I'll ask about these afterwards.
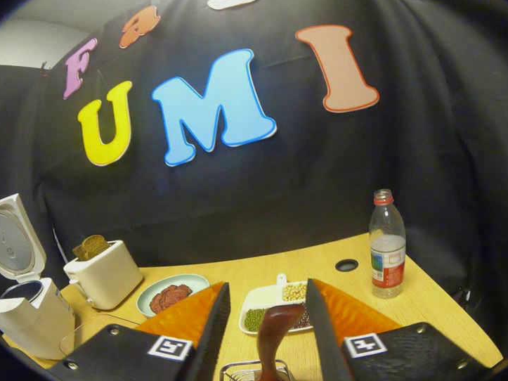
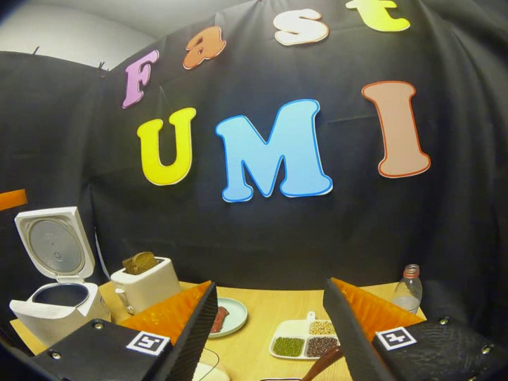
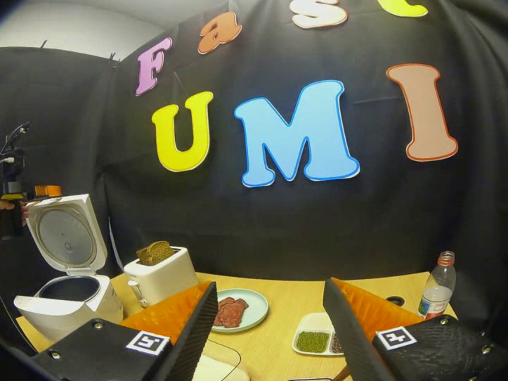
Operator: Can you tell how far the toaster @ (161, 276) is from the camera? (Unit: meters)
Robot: Approx. 0.551 m
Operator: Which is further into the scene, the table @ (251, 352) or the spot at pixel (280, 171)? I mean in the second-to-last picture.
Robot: The spot at pixel (280, 171)
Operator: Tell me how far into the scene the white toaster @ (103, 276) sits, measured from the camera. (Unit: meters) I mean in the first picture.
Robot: Approx. 0.465 m
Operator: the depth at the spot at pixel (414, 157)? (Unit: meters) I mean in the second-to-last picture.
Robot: Approx. 0.470 m
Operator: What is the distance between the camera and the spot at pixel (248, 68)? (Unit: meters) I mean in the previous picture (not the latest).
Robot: Approx. 0.659 m
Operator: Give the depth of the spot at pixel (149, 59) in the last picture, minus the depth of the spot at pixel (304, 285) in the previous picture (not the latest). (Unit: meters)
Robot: 0.247 m
